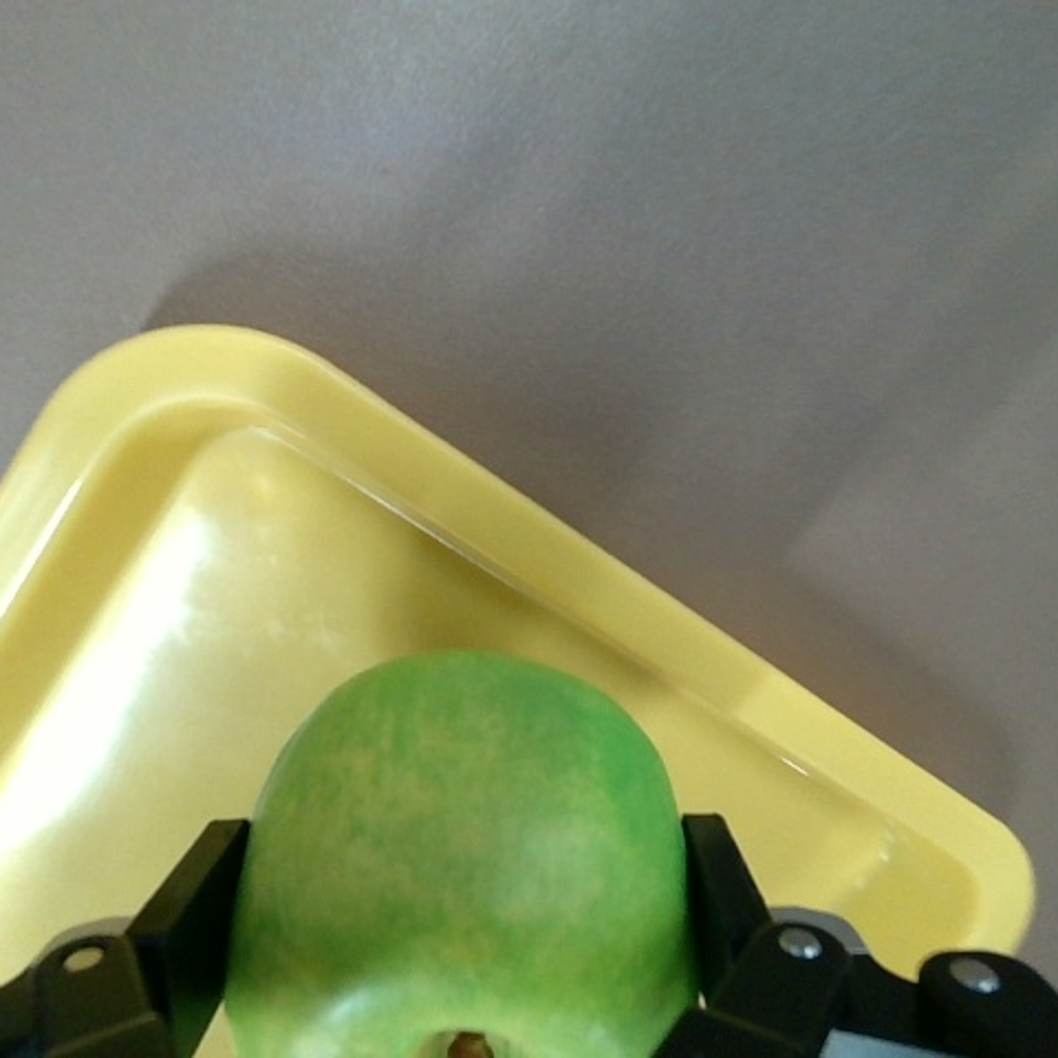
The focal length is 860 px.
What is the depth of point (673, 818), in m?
0.141
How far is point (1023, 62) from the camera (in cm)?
17.5
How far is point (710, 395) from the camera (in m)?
0.193
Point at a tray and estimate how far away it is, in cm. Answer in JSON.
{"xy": [78, 662], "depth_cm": 19.3}
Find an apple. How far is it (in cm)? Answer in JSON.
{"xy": [466, 869], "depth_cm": 11.9}
